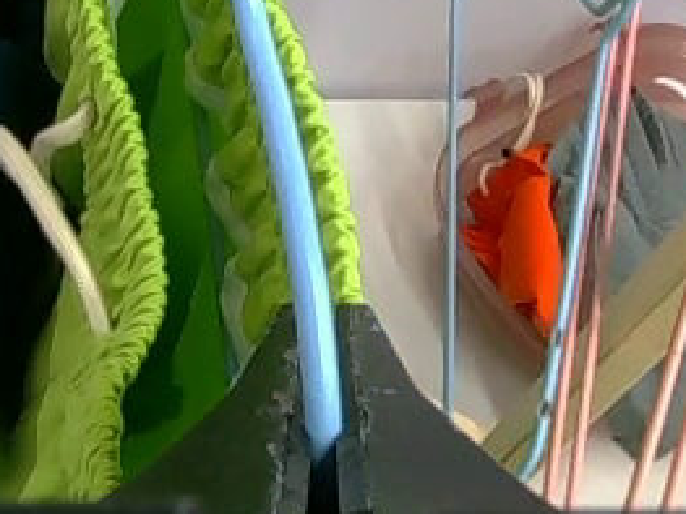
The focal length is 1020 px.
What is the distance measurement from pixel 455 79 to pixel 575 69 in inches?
4.59

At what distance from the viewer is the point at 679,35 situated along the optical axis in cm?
94.6

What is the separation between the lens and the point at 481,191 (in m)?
0.823

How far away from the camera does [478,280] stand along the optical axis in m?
0.730

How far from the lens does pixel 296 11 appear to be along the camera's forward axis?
0.825 m

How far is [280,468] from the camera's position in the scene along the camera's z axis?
0.086 metres

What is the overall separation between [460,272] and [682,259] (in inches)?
18.93

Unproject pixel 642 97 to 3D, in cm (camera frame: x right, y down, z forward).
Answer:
(25.7, -13.8, 86.3)

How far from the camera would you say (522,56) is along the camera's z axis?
37.31 inches

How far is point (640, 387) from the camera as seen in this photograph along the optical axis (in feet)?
2.058

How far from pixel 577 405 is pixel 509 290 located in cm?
27.3

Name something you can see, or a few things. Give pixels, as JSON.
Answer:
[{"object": "light blue hanger", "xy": [254, 63]}]

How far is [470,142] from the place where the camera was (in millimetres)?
817

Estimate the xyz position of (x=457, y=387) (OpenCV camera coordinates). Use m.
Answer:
(0.087, 0.098, 0.784)
